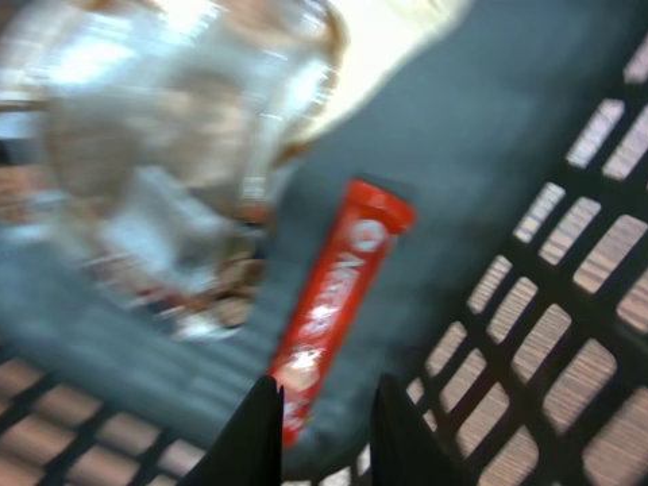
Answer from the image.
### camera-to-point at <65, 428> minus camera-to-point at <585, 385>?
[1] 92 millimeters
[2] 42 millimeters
1

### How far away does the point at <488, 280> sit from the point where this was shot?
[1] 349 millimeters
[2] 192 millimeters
2

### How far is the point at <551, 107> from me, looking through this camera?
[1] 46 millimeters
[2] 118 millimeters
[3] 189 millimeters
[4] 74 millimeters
3

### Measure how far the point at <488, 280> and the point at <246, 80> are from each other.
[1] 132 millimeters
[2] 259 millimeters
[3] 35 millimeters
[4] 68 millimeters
1

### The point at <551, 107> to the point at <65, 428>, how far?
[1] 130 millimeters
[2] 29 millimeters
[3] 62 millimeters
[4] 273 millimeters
4

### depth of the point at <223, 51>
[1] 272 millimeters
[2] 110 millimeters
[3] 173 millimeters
3

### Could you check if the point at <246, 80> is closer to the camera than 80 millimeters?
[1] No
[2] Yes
1

